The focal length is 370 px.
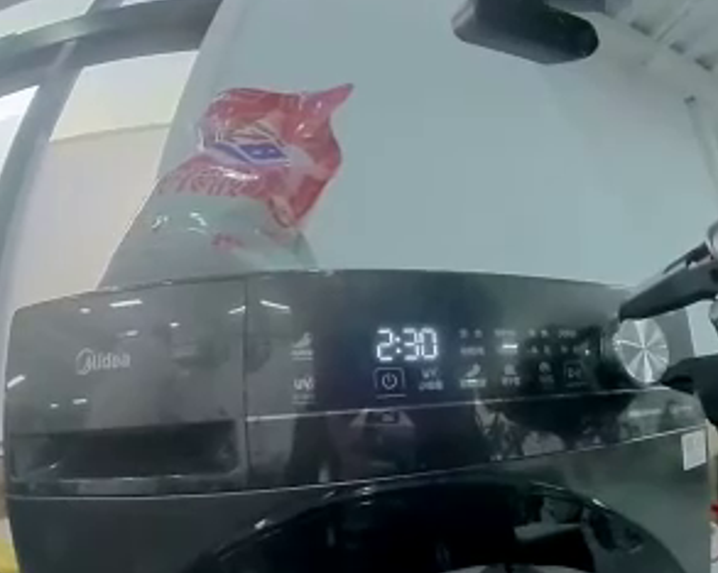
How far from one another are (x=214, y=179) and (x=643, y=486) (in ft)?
1.39

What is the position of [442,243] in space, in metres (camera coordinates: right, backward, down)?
(0.246, -1.144, -0.136)

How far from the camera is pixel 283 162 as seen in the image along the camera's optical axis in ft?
1.18

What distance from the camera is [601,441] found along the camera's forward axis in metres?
0.22

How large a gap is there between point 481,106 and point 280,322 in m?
1.38

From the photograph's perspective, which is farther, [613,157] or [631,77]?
[631,77]

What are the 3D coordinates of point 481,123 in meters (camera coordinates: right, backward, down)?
(0.402, -1.310, -0.610)

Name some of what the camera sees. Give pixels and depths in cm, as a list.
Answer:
- dark grey washing machine (334,441): 21.6 cm
- red-and-white bag (251,160): 34.5 cm

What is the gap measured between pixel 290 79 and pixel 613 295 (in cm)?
135.5

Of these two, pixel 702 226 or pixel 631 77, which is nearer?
pixel 702 226

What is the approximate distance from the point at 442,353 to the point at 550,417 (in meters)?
0.09

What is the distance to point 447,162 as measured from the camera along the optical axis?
1.24 meters

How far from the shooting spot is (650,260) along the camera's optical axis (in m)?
1.19

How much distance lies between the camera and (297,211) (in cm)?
34.1

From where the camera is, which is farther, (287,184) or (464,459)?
(287,184)

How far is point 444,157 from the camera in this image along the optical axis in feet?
4.09

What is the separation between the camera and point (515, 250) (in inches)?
45.32

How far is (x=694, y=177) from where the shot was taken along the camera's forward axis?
1376 millimetres
